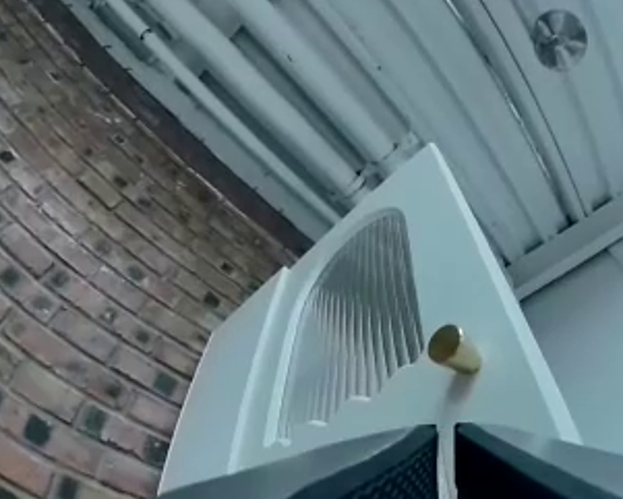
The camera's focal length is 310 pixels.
Q1. Camera-to-pixel (572, 330) range?
A1. About 43.5 in.

Q2. How far is it from pixel (619, 48) over to pixel (365, 21)?
A2. About 45.1 in.

Q3. Find the distance between pixel (278, 112) and the camera.
A3. About 39.1 in.

Q4. Could you check which is nearer to the camera, pixel (514, 462) or pixel (597, 27)?
A4. Pixel (514, 462).

